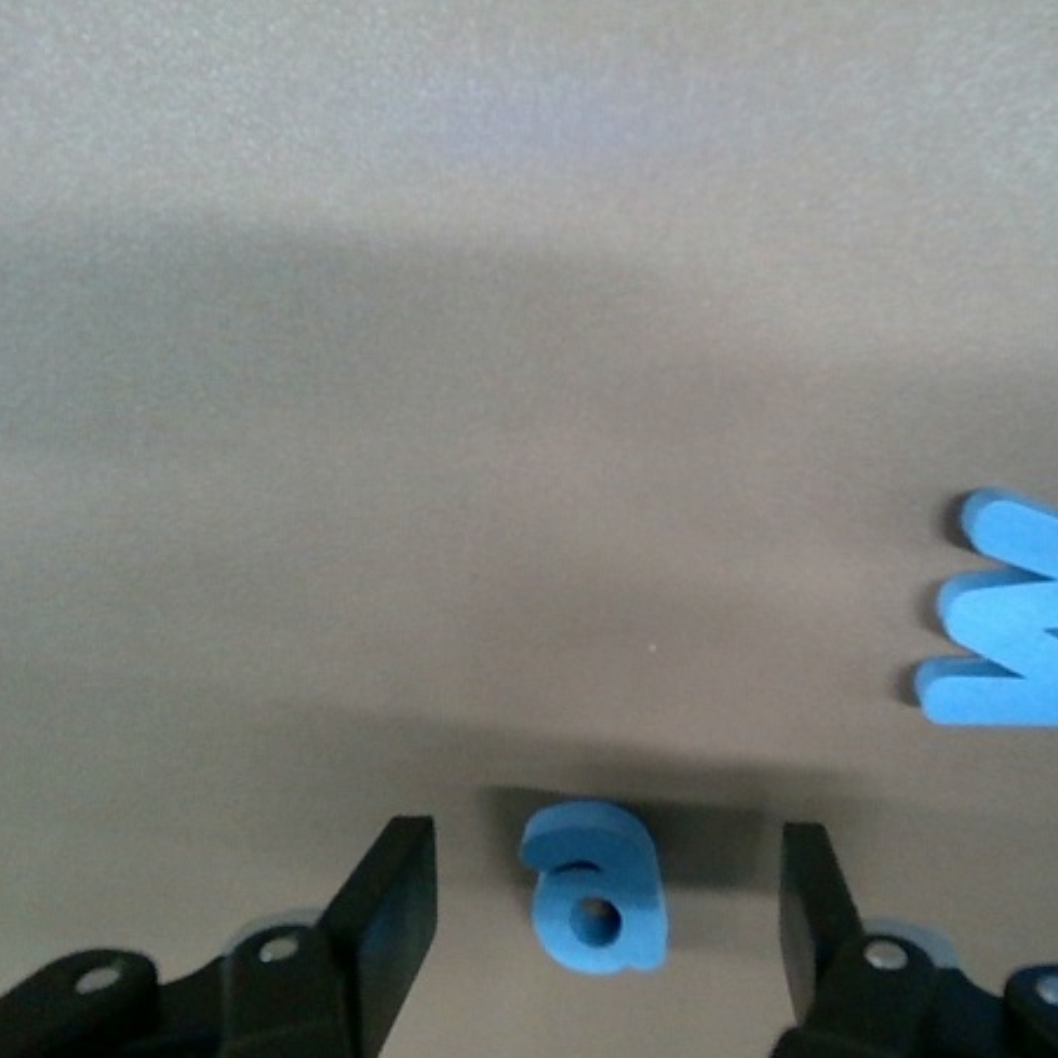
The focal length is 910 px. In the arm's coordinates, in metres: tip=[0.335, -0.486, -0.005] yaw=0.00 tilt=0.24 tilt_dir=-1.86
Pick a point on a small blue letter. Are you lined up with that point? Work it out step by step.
Small blue letter: pixel (600, 901)
Spot straight below the gripper: (606, 890)
Offset right in the image ≈ -0.002 m
Offset up in the image ≈ -0.007 m
Image right, in the arm's axes = (cos(yaw), sin(yaw)) = (cos(0.00), sin(0.00)) = (1.000, 0.000)
Image up, in the arm's axes = (-sin(yaw), cos(yaw)) = (0.000, 1.000)
Move = offset right · image right + offset up · image up = -0.002 · (1.000, 0.000) + (-0.007) · (0.000, 1.000) = (-0.002, -0.007) m
Target = tip + move = (0.335, -0.486) + (-0.002, -0.007) = (0.333, -0.493) m
Length of the move = √((-0.002)² + (-0.007)²) = 0.007 m
Lined up (within 0.02 m)? 0.007 < 0.02, so yes
